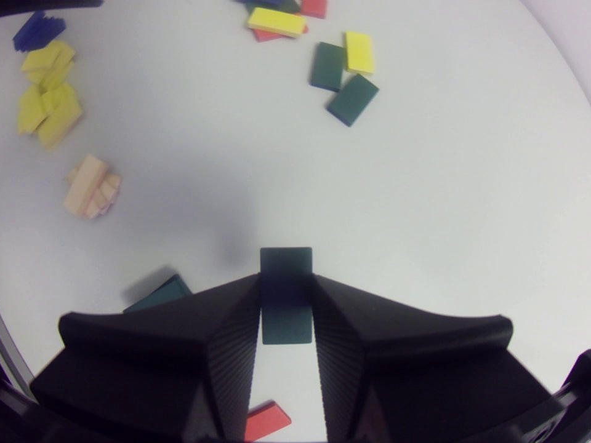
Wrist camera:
If I'm looking through this camera, how far away is the spot at 226,59?
(a) 18.0 centimeters (b) 10.8 centimeters
Answer: (a)
Depth to the spot at 284,341, please.
(a) 6.0 centimeters (b) 27.7 centimeters (c) 12.8 centimeters
Answer: (c)
How far apart are the spot at 292,50 and the spot at 316,126 in real space, point to point?
(a) 4.4 centimeters (b) 10.4 centimeters (c) 6.8 centimeters
Answer: (c)
What is the depth value of the spot at 446,168?
(a) 12.7 centimeters (b) 19.7 centimeters
Answer: (b)
From where this photo was taken, how far away is the spot at 249,269?
(a) 17.1 centimeters (b) 37.5 centimeters
Answer: (a)
Any idea how far the spot at 446,168 is from the spot at 249,269?
(a) 16.5 centimeters (b) 9.2 centimeters
Answer: (a)
Report the depth value at the spot at 481,250.
(a) 9.3 centimeters (b) 19.7 centimeters (c) 41.8 centimeters (d) 4.4 centimeters
Answer: (b)
How far is the spot at 292,50 from me, looking through this camera?
(a) 18.7 centimeters (b) 27.7 centimeters
Answer: (a)
